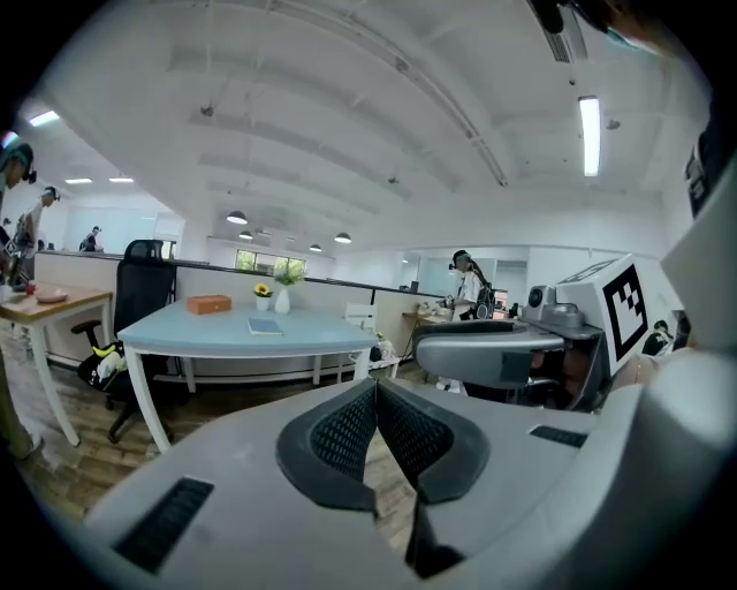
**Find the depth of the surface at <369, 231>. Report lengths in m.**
approx. 5.654 metres

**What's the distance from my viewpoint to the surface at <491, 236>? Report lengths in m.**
approx. 2.971 metres

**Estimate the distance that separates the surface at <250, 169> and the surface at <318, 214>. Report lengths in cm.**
approx. 268.8 centimetres

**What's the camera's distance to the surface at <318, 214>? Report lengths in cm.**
approx. 565.4 centimetres

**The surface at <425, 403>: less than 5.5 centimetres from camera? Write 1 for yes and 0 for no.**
0

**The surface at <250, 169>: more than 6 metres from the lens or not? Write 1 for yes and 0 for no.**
0

